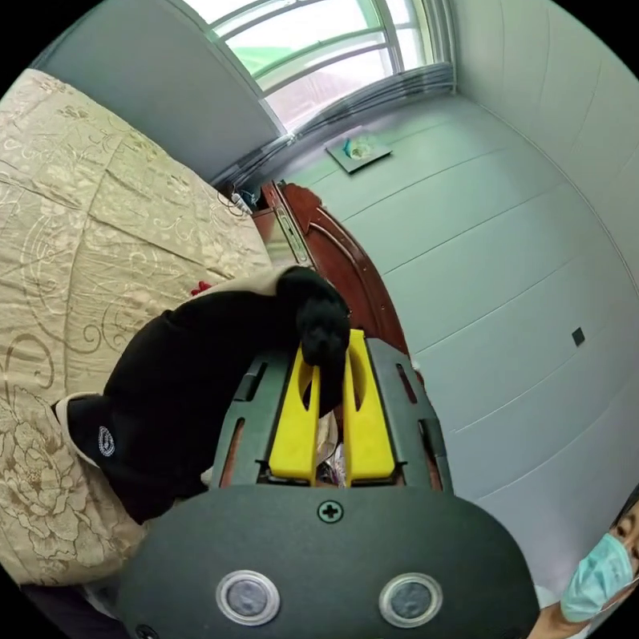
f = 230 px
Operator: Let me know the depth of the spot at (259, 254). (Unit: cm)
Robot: Approximately 159.5 centimetres.
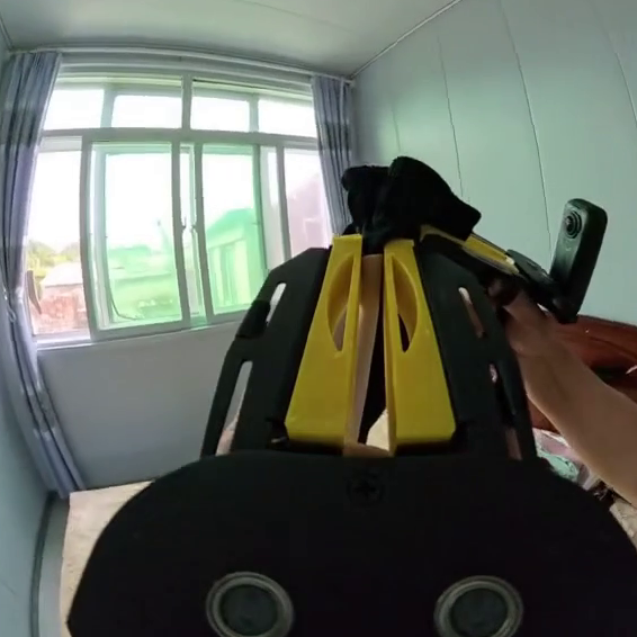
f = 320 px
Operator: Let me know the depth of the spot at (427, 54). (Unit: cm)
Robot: Approximately 188.8 centimetres.
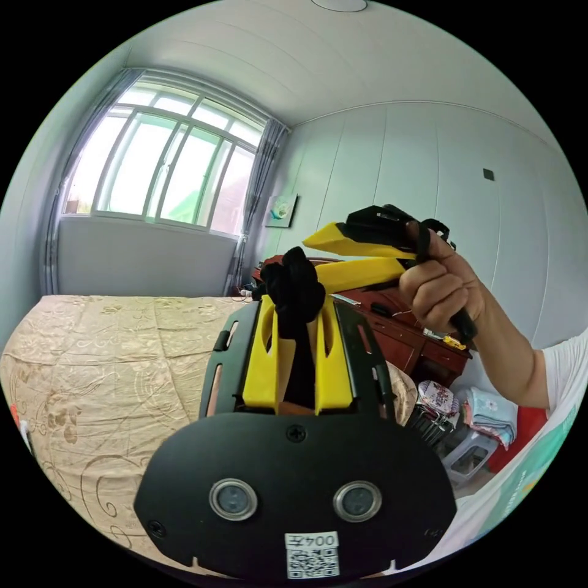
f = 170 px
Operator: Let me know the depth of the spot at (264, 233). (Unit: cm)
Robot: Approximately 259.1 centimetres.
